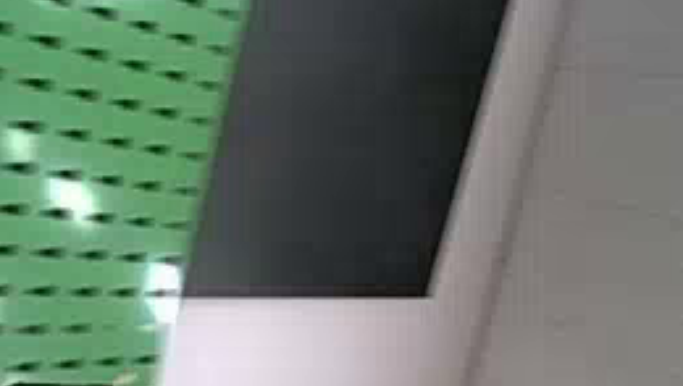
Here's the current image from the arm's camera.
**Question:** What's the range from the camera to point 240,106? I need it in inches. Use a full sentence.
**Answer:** The depth of point 240,106 is 35.3 in.

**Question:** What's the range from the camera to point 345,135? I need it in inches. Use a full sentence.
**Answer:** The depth of point 345,135 is 40.4 in.

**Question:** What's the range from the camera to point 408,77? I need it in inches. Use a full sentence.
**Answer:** The depth of point 408,77 is 42.4 in.

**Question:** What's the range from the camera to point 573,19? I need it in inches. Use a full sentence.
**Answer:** The depth of point 573,19 is 52.9 in.

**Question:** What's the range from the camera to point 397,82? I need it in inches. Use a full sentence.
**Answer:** The depth of point 397,82 is 42.0 in.

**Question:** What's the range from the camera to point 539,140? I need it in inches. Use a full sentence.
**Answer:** The depth of point 539,140 is 54.5 in.

